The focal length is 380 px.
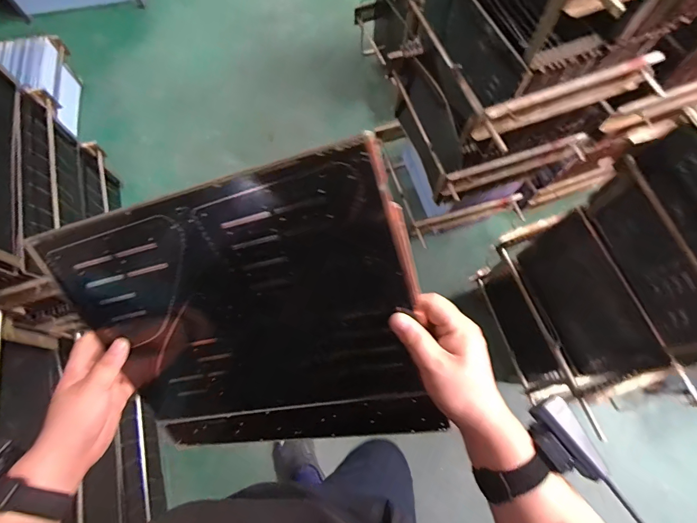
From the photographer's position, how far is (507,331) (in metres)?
1.37

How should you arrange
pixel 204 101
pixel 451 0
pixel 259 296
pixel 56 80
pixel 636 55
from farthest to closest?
pixel 204 101, pixel 56 80, pixel 451 0, pixel 636 55, pixel 259 296

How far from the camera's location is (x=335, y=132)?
1800 mm

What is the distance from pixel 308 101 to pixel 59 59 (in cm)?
97.8

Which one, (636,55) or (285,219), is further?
(636,55)

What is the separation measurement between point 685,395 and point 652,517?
416mm

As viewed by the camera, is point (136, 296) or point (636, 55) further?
point (636, 55)

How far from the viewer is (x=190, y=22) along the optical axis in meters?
1.75

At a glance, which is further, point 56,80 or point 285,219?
point 56,80

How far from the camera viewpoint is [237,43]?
178.1cm

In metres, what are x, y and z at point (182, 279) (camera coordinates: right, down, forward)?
(-0.170, 0.018, 0.388)

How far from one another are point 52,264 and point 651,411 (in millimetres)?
1720

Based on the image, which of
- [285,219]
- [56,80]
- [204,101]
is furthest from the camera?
[204,101]

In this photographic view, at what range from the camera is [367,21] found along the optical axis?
163.5 centimetres

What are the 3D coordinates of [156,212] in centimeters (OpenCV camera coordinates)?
(-18.3, -4.6, 35.9)

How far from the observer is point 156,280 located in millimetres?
396

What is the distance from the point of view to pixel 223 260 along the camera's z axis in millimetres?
371

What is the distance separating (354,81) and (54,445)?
1735 millimetres

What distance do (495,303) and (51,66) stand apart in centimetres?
188.3

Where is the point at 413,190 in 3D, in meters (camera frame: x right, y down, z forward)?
(0.281, -0.307, 1.629)

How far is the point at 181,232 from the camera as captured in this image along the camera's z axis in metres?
0.36

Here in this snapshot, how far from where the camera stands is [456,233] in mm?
1489

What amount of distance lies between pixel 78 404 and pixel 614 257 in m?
0.93
